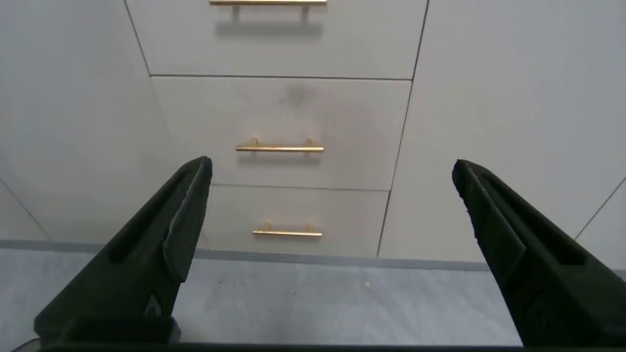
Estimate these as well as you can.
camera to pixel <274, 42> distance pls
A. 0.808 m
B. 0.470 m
B

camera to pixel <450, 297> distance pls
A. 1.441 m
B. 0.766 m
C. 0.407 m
B

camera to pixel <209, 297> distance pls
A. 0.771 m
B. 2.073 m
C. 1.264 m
A

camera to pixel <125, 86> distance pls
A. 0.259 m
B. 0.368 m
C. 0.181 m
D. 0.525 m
D

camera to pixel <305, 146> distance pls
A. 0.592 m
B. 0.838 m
A

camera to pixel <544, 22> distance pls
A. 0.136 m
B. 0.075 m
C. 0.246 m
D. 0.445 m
D

